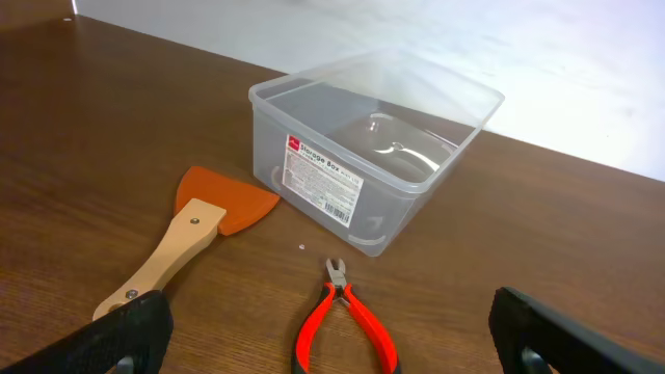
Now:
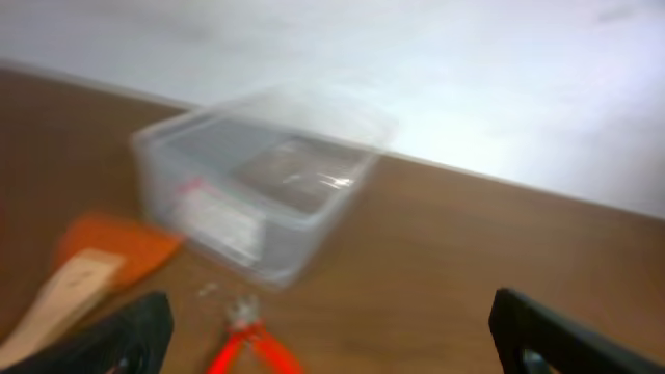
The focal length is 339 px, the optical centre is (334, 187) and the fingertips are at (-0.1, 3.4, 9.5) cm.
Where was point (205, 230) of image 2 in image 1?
[301, 190]
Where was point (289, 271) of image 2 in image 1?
[380, 239]
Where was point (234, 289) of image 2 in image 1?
[325, 250]
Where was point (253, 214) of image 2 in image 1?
[350, 178]
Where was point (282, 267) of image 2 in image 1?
[373, 234]
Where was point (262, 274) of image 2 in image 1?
[352, 240]
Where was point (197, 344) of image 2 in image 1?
[296, 297]
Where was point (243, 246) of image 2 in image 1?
[336, 211]
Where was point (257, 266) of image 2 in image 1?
[348, 231]
